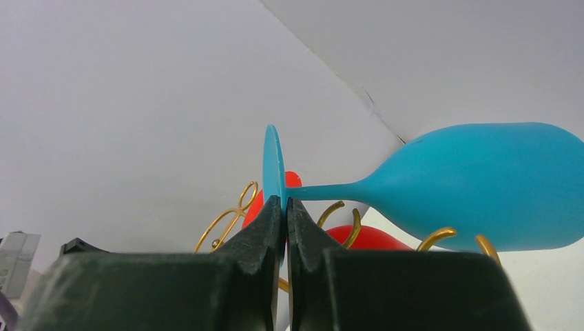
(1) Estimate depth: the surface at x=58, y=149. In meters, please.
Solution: 0.45 meters or so.
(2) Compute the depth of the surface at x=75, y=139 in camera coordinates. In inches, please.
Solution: That's 18 inches.
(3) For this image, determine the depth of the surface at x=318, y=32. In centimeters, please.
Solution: Depth: 50 centimeters.
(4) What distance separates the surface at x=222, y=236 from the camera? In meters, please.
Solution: Close to 0.56 meters.
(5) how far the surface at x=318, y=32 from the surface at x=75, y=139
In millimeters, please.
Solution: I'd say 423 millimeters.
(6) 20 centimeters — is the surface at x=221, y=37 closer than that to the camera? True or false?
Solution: False
